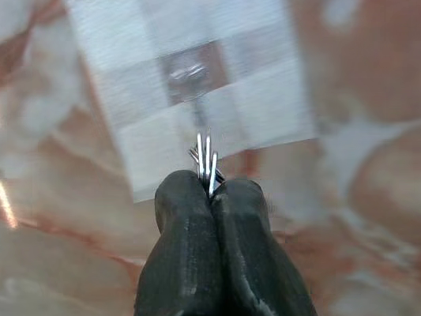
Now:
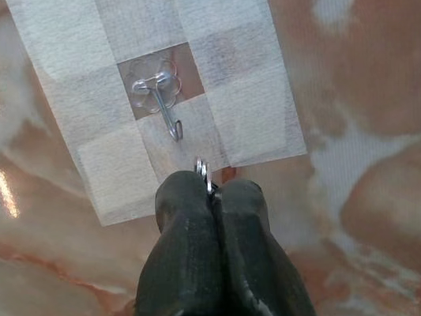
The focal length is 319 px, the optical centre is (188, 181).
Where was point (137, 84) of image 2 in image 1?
[173, 75]
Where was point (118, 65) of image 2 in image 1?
[157, 59]
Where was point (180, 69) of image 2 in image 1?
[211, 63]
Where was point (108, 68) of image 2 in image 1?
[148, 61]
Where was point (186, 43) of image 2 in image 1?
[216, 41]
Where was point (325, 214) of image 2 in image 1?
[333, 192]
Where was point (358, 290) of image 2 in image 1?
[363, 263]
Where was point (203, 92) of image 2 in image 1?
[228, 83]
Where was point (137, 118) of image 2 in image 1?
[171, 105]
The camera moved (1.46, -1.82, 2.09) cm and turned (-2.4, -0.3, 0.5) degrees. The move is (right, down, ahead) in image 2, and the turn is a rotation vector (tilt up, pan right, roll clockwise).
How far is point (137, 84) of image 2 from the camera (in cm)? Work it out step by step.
In image 1: (173, 75)
Lens distortion: small
Corrected for the turn = (173, 75) rotated by (2.4, 0.3, -0.5) degrees = (173, 60)
Shift in x = 173 - 137 = 36 px
Pixels from centre = 173 - 188 = -15 px
Depth = (focal length * move right - pixels from centre * move ahead) / shift = (319 * 1.46 - (-15) * 2.09) / 36 = (465.74 - (-31.35)) / 36 = 497.09 / 36 = 13.8 cm
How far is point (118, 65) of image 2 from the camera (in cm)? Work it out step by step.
In image 1: (157, 59)
Lens distortion: small
Corrected for the turn = (157, 59) rotated by (2.4, 0.3, -0.5) degrees = (157, 44)
Shift in x = 157 - 118 = 39 px
Pixels from centre = 157 - 188 = -31 px
Depth = (focal length * move right - pixels from centre * move ahead) / shift = (319 * 1.46 - (-31) * 2.09) / 39 = (465.74 - (-64.79)) / 39 = 530.53 / 39 = 13.6 cm
